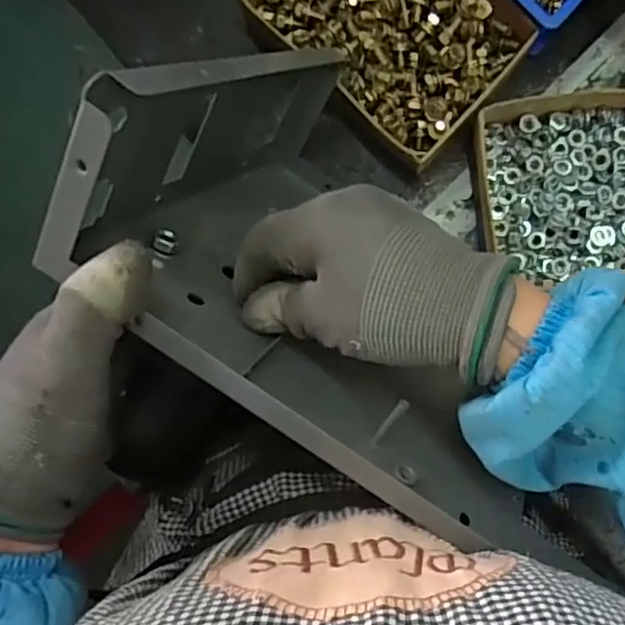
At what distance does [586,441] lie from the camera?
26.8 cm

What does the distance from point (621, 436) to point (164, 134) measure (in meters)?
0.26

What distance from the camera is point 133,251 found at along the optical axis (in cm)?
29.0

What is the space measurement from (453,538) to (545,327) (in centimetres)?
10.6

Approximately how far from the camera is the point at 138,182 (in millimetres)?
353

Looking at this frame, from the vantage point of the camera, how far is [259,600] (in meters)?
0.22

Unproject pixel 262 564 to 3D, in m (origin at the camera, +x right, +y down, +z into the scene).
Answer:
(-0.018, 0.099, 0.252)

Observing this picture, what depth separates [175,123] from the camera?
0.34 m

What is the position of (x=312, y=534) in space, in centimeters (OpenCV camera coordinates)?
(0.1, 9.8, 28.0)

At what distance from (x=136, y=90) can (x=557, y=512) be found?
33.2 centimetres

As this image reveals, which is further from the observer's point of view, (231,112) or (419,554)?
(231,112)

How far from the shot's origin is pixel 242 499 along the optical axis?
0.37 meters

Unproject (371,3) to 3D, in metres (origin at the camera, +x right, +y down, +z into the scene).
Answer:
(0.047, -0.217, 0.489)

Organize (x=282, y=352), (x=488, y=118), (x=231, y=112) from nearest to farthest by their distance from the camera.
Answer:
(x=282, y=352) → (x=231, y=112) → (x=488, y=118)

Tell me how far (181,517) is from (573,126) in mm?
388

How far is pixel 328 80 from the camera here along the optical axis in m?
0.47

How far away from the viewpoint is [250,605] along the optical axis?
8.58 inches

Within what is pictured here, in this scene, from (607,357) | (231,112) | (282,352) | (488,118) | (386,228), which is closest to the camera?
(607,357)

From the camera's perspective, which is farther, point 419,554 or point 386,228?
point 386,228

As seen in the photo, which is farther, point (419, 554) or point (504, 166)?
point (504, 166)

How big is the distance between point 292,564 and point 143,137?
202mm

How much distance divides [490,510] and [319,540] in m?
0.10

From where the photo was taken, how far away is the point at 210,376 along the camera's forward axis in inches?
11.70
